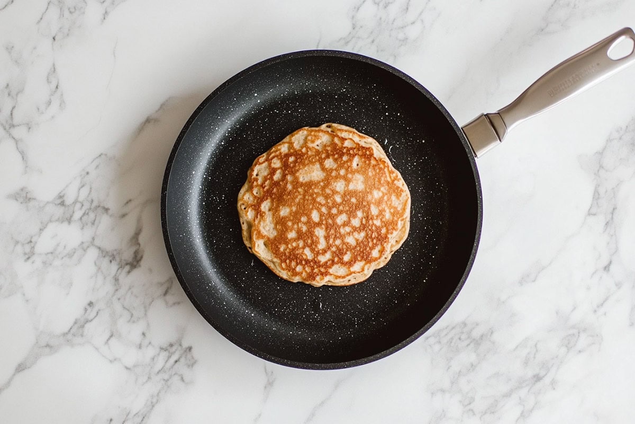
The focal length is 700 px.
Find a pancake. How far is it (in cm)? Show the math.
Pixel: (324, 207)
Opposite edges: (238, 211), (409, 203)
Apparent span = √((409 − 238)² + (211 − 203)²) = 171 px
Actual span ≈ 13.9 cm
Distance from the camera = focal length × actual span ÷ apparent span = 700 × 13.9 ÷ 171 = 56.9 cm
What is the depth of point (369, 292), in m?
0.59
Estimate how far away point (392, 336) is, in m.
0.59
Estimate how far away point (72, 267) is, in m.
0.58
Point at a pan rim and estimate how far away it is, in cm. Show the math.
Pixel: (165, 197)
Opposite edges: (315, 367), (320, 50)
Apparent span = √((320 − 315)² + (367 − 50)²) = 317 px
Actual span ≈ 25.5 cm
Distance from the camera = focal length × actual span ÷ apparent span = 700 × 25.5 ÷ 317 = 56.3 cm
